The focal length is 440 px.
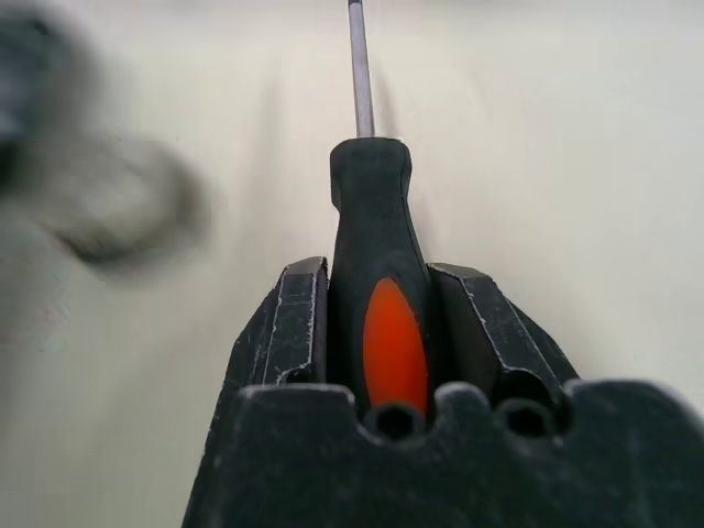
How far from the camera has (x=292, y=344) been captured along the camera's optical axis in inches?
2.56

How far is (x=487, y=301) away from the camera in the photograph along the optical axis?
2.94 inches

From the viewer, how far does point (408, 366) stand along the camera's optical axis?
74 millimetres

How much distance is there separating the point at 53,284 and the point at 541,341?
0.432 ft

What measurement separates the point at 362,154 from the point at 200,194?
65 millimetres

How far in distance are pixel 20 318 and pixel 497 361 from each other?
0.418 ft

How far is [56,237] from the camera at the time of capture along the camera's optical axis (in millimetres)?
137

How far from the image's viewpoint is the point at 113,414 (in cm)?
10.4

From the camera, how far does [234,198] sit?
0.146 metres

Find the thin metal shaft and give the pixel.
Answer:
[359, 66]

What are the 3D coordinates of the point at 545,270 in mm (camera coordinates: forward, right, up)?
(122, 56, -2)

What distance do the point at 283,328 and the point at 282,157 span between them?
10.4 cm

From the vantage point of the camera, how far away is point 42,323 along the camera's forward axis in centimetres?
12.0

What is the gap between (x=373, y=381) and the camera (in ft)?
0.239

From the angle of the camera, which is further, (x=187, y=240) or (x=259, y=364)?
(x=187, y=240)

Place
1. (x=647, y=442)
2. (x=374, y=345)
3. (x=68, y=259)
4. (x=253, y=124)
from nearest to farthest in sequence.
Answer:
(x=647, y=442) → (x=374, y=345) → (x=68, y=259) → (x=253, y=124)

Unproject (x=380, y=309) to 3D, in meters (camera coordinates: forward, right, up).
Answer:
(0.081, 0.006, -0.009)

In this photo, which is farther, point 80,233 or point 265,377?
point 80,233
